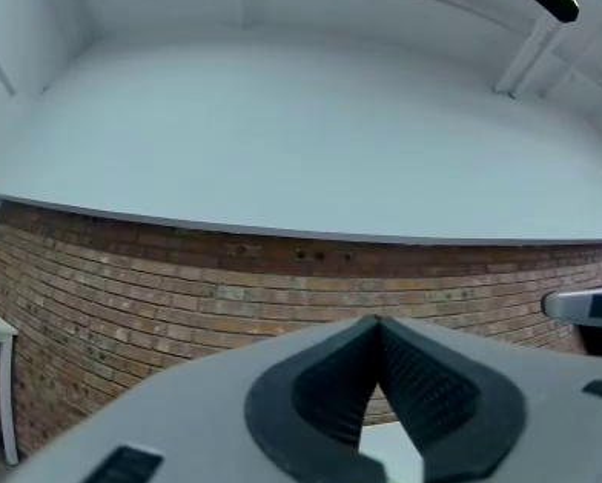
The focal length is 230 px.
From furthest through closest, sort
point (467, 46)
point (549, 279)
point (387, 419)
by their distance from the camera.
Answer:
point (467, 46), point (549, 279), point (387, 419)

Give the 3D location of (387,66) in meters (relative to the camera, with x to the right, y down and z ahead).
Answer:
(0.545, -1.236, 1.277)

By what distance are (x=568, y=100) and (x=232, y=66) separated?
11.257ft

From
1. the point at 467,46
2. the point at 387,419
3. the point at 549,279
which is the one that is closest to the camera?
the point at 387,419

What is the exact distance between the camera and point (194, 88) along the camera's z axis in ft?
3.947

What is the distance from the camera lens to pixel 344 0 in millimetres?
1198

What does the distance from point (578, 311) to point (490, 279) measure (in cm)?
107.8

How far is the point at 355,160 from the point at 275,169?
14.12 inches

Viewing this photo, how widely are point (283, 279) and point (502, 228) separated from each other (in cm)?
105.2

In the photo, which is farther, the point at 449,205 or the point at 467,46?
the point at 467,46

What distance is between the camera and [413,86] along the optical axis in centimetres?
120.2

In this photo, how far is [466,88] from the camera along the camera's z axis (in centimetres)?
122.2

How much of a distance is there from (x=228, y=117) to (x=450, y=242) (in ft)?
4.059

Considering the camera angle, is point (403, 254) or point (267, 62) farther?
point (267, 62)

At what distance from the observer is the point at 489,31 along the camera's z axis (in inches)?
39.67

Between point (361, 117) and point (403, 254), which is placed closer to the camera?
point (403, 254)

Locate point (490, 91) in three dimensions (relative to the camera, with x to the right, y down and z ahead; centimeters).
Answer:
(149.6, -123.0, 122.3)

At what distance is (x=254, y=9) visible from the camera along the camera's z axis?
1394 millimetres

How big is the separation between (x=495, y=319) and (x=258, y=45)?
2.232 m

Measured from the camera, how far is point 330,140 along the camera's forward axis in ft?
3.394

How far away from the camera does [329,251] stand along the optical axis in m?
0.999

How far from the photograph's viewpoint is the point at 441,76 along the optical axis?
1264 mm

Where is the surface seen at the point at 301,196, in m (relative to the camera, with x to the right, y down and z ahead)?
(-0.001, -0.181, 0.939)
